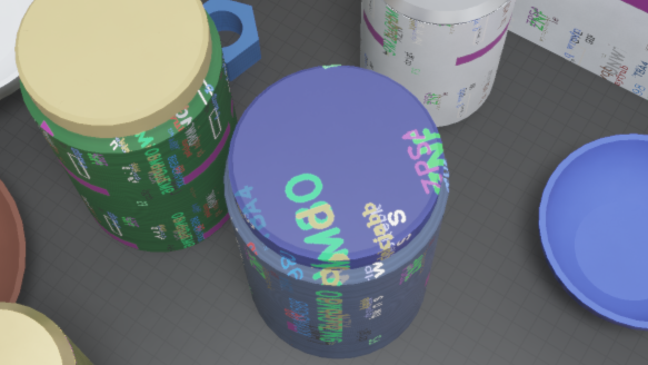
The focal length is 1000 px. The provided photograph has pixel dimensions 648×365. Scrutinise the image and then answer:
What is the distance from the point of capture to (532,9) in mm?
538

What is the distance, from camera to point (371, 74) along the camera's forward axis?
397 millimetres

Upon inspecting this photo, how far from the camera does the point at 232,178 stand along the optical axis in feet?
1.249

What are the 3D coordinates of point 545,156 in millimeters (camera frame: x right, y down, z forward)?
(117, -14, 535)

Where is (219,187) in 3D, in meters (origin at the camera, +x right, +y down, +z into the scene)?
(-0.050, 0.002, 0.479)

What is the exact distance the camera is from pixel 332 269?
37.8cm

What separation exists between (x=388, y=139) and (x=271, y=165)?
46 mm

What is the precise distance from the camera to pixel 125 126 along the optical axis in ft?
1.284

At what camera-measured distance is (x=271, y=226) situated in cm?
37.2

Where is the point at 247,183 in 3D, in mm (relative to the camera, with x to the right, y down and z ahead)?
(-29, 0, 379)

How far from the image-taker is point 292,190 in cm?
37.7

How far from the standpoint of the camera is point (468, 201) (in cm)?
52.6

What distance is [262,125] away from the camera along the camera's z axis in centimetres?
38.9
